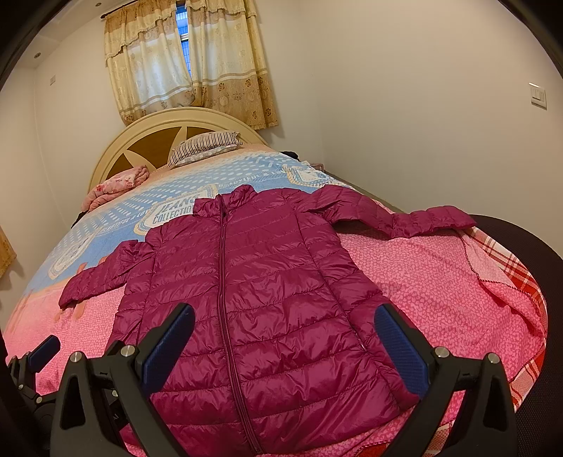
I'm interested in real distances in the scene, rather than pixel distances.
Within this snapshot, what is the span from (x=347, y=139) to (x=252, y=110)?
2.941ft

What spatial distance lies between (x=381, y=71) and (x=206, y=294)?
1.567 meters

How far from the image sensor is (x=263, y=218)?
0.478 meters

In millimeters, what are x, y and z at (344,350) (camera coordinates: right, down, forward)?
(67, 120, 210)

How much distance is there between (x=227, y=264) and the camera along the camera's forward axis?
0.352 metres

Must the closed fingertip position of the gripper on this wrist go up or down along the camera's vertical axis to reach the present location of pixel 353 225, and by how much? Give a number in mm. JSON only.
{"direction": "up", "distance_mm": 69}

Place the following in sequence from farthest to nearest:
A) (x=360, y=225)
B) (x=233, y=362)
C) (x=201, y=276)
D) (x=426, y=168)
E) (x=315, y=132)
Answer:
(x=315, y=132) > (x=426, y=168) > (x=360, y=225) > (x=201, y=276) > (x=233, y=362)

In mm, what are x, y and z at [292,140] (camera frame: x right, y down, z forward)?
(90, -1026, 2021)

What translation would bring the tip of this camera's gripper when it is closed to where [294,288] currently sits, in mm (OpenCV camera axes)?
(14, 26, 157)

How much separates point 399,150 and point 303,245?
1276mm

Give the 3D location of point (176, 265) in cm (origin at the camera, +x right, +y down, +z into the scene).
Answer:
(-20.4, 4.7, 37.6)

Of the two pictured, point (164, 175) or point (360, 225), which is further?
point (164, 175)

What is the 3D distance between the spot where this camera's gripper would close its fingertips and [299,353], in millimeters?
125

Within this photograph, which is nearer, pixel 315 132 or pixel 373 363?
pixel 373 363

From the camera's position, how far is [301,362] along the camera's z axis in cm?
21.0

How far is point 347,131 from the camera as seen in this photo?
1637 mm

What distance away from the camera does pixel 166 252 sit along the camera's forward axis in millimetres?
427

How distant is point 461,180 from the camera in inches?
32.98

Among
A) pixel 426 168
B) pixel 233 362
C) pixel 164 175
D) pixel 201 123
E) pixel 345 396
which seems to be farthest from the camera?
pixel 201 123

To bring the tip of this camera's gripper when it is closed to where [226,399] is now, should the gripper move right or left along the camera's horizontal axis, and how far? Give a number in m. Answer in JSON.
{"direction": "left", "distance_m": 0.063}

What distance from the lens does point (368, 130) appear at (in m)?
1.391

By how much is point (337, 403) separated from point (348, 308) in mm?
119

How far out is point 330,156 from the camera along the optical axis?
205.3 cm

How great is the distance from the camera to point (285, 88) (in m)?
1.722

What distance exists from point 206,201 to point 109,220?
2.125ft

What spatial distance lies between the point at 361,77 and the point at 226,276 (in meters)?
1.646
